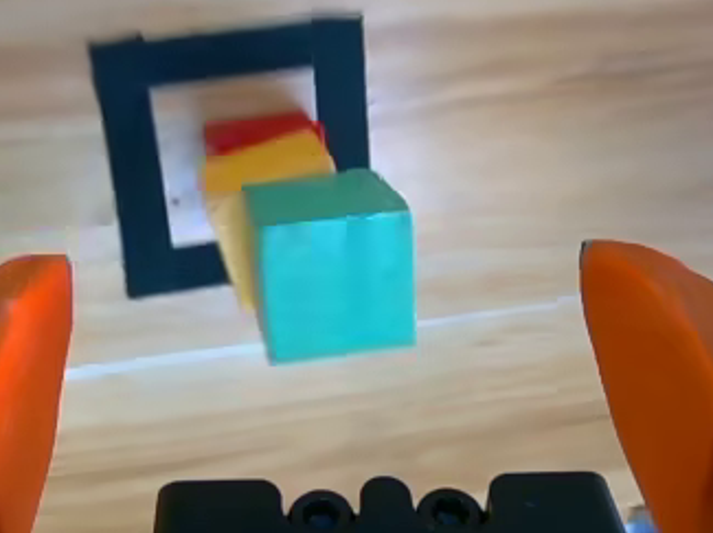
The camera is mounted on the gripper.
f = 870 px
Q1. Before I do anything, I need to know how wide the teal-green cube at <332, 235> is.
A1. Something like 1.6 inches.

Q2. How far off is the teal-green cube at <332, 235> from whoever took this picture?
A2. It's roughly 8.8 inches from the lens.

